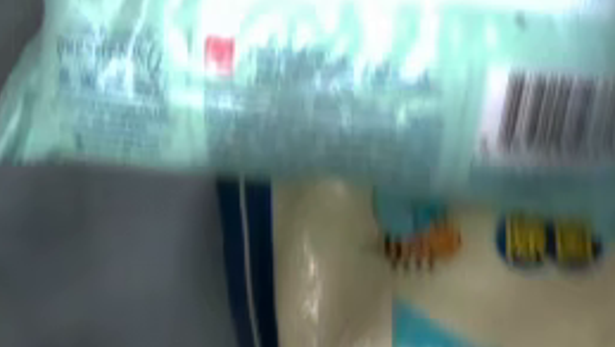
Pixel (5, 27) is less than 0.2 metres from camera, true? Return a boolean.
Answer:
True
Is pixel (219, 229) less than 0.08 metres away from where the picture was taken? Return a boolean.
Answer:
False
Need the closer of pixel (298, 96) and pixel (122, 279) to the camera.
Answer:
Pixel (298, 96)
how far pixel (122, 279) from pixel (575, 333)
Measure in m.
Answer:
0.091 metres
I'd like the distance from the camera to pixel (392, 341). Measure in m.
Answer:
0.150 metres
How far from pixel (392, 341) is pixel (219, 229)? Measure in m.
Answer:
0.042 metres
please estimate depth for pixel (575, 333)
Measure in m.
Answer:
0.145 metres
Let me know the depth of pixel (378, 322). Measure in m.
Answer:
0.150 metres
